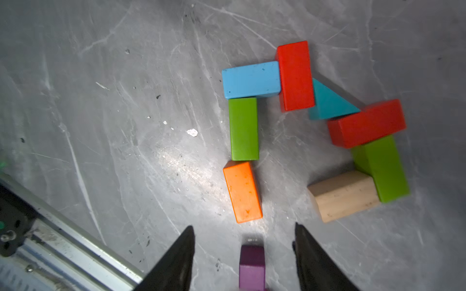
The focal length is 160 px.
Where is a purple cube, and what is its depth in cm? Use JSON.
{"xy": [252, 267], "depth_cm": 18.0}
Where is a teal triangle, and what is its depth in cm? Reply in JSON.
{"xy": [328, 103], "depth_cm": 15.8}
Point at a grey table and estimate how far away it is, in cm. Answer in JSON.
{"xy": [125, 126], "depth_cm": 20.5}
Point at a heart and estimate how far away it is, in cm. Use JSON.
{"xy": [294, 83], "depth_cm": 15.8}
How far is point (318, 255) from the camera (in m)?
0.07
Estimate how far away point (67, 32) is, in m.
0.20
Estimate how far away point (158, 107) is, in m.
0.20
